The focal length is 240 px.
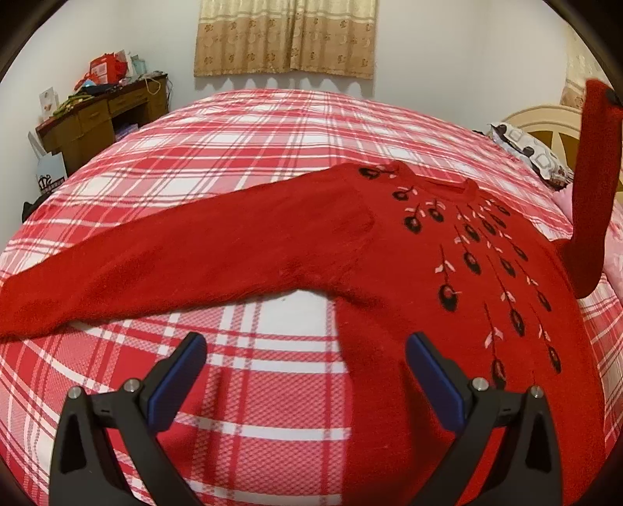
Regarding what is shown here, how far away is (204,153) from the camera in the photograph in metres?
0.331

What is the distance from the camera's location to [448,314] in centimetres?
15.5

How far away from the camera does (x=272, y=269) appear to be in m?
0.176

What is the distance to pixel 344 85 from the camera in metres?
1.571

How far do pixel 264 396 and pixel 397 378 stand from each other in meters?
0.077

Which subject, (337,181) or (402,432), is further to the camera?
(337,181)

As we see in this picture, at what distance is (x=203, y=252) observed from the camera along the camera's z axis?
18.4 cm

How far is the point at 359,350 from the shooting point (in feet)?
0.435

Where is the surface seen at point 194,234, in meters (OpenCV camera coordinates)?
(-0.100, -0.028, 0.198)

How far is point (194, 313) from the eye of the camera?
151 mm

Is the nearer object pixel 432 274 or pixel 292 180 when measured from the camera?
pixel 432 274

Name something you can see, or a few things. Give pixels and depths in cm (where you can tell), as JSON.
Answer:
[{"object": "red knitted sweater", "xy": [428, 280], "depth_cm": 17.7}, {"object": "cluttered wooden desk", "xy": [101, 117]}]

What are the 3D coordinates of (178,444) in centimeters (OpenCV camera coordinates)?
(-7.1, 10.0, 9.1)

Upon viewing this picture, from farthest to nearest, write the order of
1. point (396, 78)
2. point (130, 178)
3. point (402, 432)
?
point (396, 78), point (130, 178), point (402, 432)

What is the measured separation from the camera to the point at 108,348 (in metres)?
0.119

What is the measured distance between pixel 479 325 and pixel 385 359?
9.3cm

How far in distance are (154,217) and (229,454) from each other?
22.5 cm

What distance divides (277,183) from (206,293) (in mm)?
164
